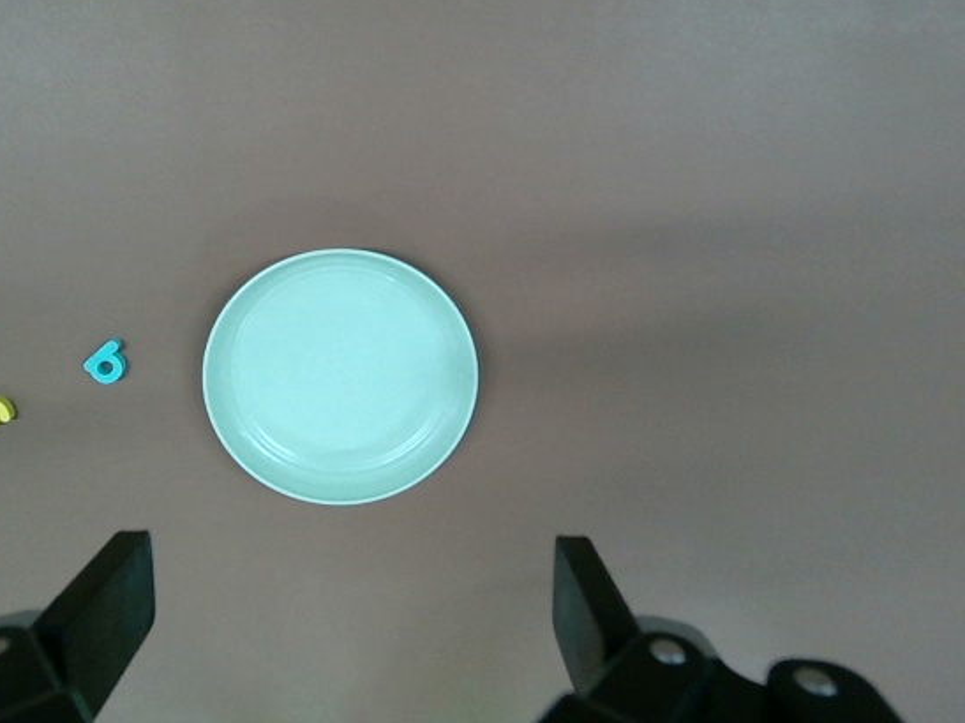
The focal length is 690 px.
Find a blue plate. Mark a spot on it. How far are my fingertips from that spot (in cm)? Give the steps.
Where the fingertips would meet: at (359, 551), depth ~ 16.4 cm
Blue plate: at (343, 362), depth ~ 51.0 cm
Forward = object depth - fingertip depth = 51.0 - 16.4 = 34.6 cm
Right of the fingertips ~ -3.5 cm
Down from the fingertips ~ -1.5 cm
Total distance = sqrt(forward**2 + right**2 + down**2) = sqrt(34.6**2 + (-3.5)**2 + (-1.5)**2) = 34.8 cm
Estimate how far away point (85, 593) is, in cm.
12.1
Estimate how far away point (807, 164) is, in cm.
49.3
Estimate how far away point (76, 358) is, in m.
0.50
